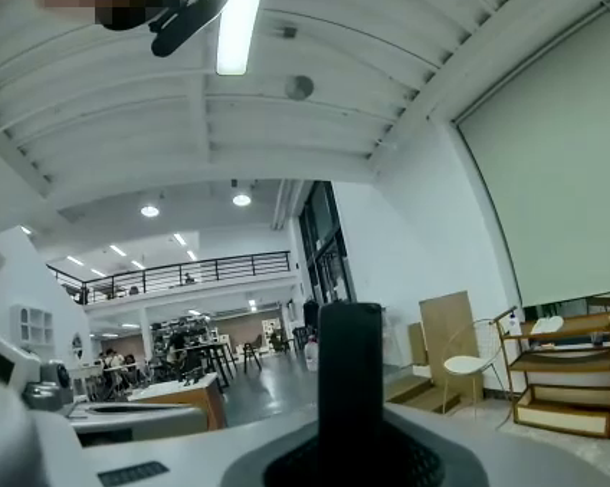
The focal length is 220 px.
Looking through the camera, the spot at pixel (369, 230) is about 302 cm away.
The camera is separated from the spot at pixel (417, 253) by 208 cm.
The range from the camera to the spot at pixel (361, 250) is 324 cm.
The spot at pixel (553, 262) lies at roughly 91 cm from the camera.
